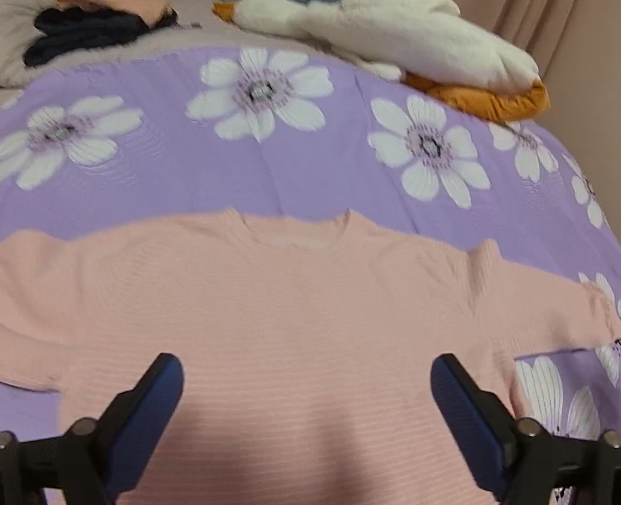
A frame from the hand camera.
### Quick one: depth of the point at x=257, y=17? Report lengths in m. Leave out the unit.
0.687

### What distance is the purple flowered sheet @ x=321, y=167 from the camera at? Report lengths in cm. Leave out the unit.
42.0

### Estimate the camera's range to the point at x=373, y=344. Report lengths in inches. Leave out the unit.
10.1

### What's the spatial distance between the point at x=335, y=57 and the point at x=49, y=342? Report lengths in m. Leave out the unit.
0.767

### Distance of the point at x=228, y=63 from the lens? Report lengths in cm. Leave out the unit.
50.5

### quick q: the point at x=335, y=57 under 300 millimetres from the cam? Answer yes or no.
No.

